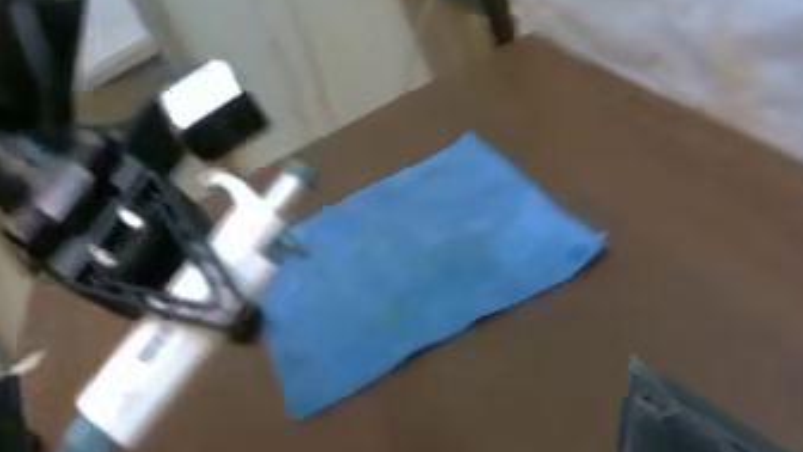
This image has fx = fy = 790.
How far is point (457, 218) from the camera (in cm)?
80.2
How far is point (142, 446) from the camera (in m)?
0.710
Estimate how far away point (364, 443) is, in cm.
60.6
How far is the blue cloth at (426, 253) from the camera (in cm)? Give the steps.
Physical size: about 30.3 cm
Endpoints: (269, 339), (540, 193)
Size in pixels = sqrt((540 - 269)^2 + (339 - 193)^2) = 308 px
Depth = focal length * physical size / size in pixels = 790 * 30.3 / 308 = 77.7 cm
